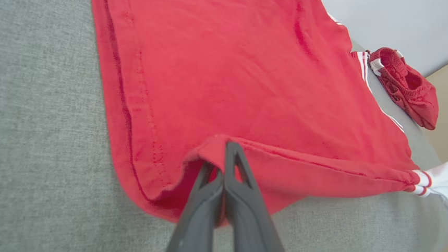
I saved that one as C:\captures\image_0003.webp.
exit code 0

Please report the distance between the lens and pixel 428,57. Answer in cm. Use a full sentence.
Looking through the camera, pixel 428,57 is about 96.0 cm away.
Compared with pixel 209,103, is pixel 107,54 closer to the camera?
yes
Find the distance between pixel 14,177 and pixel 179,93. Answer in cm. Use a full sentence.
In the real scene, pixel 14,177 and pixel 179,93 are separated by 10.2 cm, point to point.
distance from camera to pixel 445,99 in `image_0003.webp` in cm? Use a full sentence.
The range from the camera to pixel 445,99 in `image_0003.webp` is 97.5 cm.
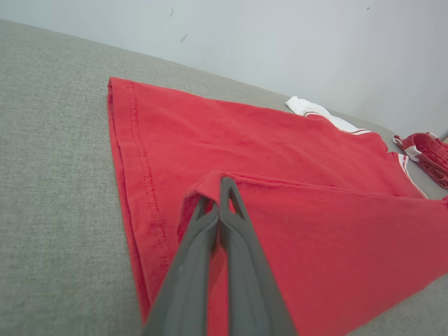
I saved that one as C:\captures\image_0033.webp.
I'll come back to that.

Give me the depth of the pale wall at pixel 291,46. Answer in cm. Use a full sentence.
In camera coordinates, the pale wall at pixel 291,46 has a depth of 49.7 cm.
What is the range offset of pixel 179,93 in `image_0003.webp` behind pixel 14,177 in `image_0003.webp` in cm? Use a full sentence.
Seen from the camera, pixel 179,93 in `image_0003.webp` lies further off than pixel 14,177 in `image_0003.webp` by about 7.4 cm.
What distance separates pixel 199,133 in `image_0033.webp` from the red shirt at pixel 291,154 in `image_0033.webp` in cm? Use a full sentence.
Measured point to point, pixel 199,133 in `image_0033.webp` and the red shirt at pixel 291,154 in `image_0033.webp` are 10.5 cm apart.
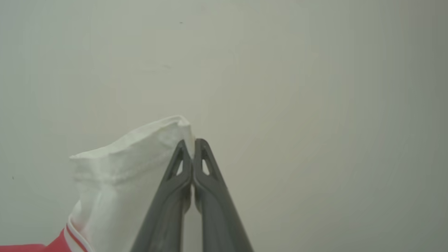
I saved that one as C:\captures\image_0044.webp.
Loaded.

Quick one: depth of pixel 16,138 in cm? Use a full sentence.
In camera coordinates, pixel 16,138 has a depth of 51.8 cm.
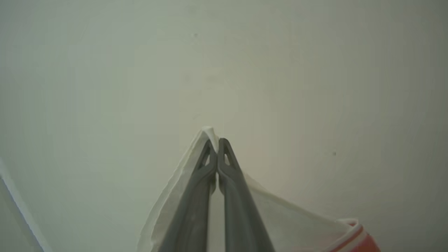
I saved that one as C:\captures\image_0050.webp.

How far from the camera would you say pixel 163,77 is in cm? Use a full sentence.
From the lens, pixel 163,77 is about 44.3 cm away.
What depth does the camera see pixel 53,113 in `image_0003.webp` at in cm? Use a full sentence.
Pixel 53,113 in `image_0003.webp` sits 11.8 cm from the camera.
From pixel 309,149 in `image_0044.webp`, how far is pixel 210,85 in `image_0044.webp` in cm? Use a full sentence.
Between pixel 309,149 in `image_0044.webp` and pixel 210,85 in `image_0044.webp`, the distance is 26.9 cm.
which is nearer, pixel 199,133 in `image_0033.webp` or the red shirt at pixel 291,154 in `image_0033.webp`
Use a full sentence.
Between pixel 199,133 in `image_0033.webp` and the red shirt at pixel 291,154 in `image_0033.webp`, the one that comes first in depth is pixel 199,133 in `image_0033.webp`.
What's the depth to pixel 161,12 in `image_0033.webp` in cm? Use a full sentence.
Pixel 161,12 in `image_0033.webp` lies at roughly 38.0 cm from the camera.
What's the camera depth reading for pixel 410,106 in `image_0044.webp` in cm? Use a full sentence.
In camera coordinates, pixel 410,106 in `image_0044.webp` has a depth of 52.5 cm.
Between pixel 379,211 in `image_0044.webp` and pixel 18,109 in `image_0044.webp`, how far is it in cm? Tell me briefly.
Straight-line distance, pixel 18,109 in `image_0044.webp` to pixel 379,211 in `image_0044.webp`: 89.3 cm.
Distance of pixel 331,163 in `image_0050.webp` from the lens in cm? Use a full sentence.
The distance from the camera to pixel 331,163 in `image_0050.webp` is 33.1 cm.
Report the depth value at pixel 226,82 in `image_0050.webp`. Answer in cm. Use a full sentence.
The distance from the camera to pixel 226,82 in `image_0050.webp` is 39.4 cm.
